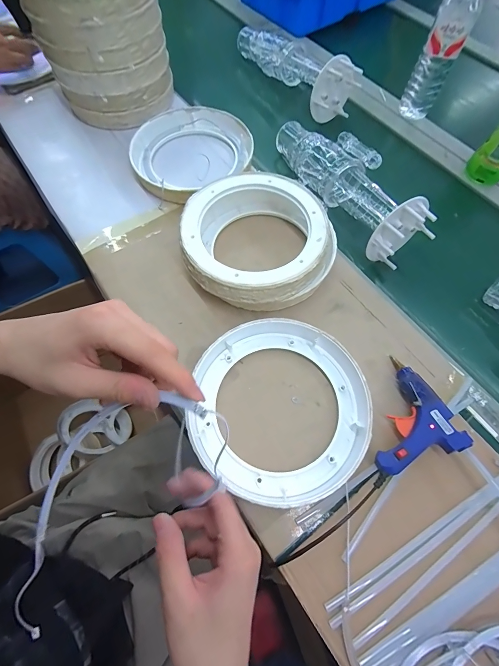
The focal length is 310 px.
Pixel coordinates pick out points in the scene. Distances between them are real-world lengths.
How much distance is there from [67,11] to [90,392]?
23.51 inches

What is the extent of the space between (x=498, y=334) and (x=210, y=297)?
0.442 meters

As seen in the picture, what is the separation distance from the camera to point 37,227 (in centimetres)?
92.0

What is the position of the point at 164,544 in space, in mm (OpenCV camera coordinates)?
(-63, 157, 231)

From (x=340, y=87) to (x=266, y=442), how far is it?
26.09 inches

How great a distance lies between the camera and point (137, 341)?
0.198 meters

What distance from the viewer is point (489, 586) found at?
1.052 feet

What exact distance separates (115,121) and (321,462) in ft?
2.298

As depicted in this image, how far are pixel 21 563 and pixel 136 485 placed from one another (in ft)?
0.453

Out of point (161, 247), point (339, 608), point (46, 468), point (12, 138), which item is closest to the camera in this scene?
point (339, 608)

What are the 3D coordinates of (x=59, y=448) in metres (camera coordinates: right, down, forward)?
(-0.638, 0.388, 1.042)

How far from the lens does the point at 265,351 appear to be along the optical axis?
1.386ft

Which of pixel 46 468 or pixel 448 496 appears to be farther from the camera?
pixel 46 468

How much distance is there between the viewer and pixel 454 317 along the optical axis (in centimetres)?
51.8

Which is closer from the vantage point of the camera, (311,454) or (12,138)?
(311,454)

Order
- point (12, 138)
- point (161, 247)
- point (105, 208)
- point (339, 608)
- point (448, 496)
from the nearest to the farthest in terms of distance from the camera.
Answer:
point (339, 608) → point (448, 496) → point (161, 247) → point (105, 208) → point (12, 138)

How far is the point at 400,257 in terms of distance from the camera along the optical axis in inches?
20.58

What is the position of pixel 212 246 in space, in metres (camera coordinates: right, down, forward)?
(-0.060, -0.139, 0.497)

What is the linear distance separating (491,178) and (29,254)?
1203 millimetres

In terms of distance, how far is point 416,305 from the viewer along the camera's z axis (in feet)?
1.701

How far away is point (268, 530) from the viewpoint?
1.117ft

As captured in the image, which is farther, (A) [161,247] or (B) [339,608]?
(A) [161,247]

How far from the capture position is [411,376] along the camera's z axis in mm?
402
